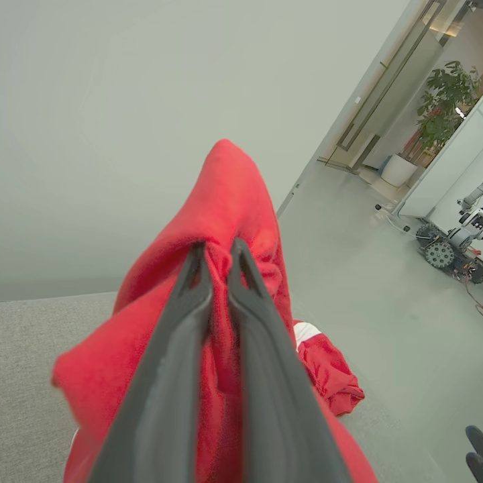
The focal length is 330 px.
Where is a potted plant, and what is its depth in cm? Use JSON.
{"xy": [443, 93], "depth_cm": 351.8}
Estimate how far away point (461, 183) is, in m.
3.033
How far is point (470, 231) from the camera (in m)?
2.514
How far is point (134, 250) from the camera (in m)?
0.751
